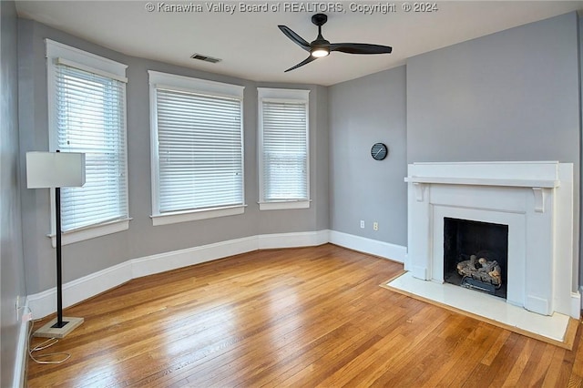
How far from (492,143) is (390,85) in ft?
5.17

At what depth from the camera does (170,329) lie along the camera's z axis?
256cm

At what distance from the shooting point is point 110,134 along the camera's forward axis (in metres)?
3.35

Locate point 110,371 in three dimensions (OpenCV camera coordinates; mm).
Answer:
(-1174, 1151, 2045)

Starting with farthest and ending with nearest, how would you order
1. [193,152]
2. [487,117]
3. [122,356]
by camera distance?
1. [193,152]
2. [487,117]
3. [122,356]

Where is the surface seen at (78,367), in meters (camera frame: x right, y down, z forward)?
(-1.41, 1.15, 2.09)

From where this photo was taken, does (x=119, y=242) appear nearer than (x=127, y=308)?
No

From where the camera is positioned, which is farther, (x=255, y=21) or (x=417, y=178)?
(x=417, y=178)

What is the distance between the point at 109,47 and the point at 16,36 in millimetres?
861

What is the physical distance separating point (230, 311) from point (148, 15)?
2.64m

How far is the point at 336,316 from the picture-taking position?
2754mm

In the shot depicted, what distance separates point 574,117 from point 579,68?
16.0 inches

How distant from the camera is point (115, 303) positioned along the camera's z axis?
304 cm

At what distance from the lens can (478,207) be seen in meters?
3.11

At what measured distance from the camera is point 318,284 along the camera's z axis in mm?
3482

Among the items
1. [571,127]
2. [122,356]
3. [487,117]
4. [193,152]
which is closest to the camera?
[122,356]

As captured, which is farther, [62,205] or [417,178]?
[417,178]

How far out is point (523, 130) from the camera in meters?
2.90

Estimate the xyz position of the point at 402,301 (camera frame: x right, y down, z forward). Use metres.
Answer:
(1.07, 1.04, 3.05)

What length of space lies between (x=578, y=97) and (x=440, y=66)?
4.15 feet

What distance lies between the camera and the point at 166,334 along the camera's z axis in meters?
2.48

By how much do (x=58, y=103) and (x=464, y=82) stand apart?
3.94m

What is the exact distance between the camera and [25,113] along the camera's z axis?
2629 mm
